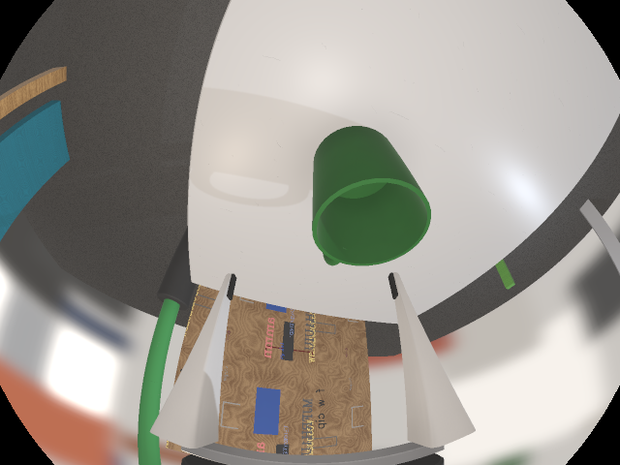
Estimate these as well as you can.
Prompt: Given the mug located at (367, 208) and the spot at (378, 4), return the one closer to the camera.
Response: the spot at (378, 4)

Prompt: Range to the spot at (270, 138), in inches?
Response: 7.1 in

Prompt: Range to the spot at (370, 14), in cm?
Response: 9.6 cm

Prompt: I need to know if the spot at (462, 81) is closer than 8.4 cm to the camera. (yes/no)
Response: no

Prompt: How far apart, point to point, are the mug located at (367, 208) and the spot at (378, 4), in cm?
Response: 19.0 cm

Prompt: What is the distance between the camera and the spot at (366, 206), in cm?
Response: 21.2 cm

